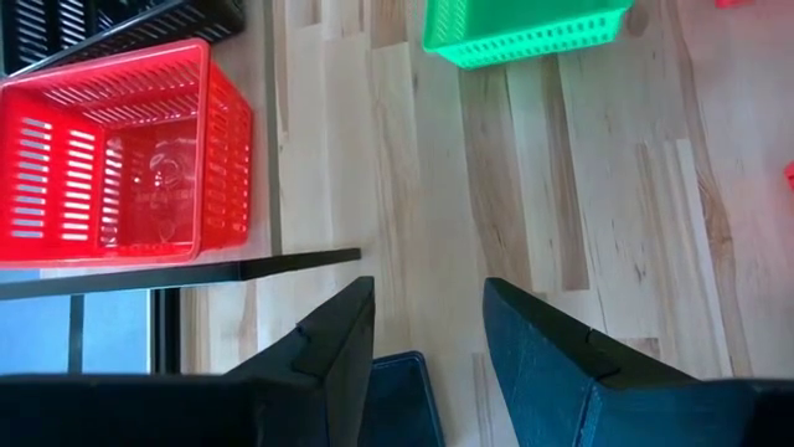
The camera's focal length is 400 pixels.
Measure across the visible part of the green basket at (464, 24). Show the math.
Physical size ≈ 14.8 cm
Edge pixels: (424, 34), (617, 34)
Size in the image = 617 - 424 = 193 px
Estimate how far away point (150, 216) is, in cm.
27.0
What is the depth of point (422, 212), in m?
0.371
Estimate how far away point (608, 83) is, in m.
0.340
